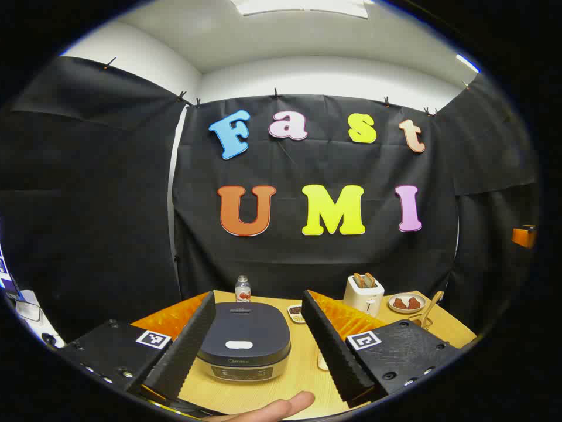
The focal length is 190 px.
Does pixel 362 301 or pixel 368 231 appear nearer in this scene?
pixel 362 301

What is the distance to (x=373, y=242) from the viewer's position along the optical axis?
0.930 m

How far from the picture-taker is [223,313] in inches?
15.24

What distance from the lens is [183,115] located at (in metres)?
1.011

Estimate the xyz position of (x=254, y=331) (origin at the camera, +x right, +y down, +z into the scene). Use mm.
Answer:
(-50, 292, 320)

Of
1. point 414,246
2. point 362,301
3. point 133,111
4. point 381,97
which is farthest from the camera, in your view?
point 381,97

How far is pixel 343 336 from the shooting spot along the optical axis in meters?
0.072

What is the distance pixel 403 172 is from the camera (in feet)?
3.097

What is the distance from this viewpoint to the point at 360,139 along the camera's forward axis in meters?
0.988

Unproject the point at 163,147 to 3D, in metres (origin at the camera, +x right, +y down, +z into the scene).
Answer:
(-0.688, -0.430, 0.887)

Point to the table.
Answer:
(302, 375)

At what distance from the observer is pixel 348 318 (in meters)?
0.091

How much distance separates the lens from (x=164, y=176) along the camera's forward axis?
0.916 meters

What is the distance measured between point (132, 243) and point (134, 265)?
137 millimetres

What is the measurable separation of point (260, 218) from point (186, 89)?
1848mm

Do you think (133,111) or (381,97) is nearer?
(133,111)

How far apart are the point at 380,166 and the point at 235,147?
2.879 feet

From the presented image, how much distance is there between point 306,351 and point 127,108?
1462mm
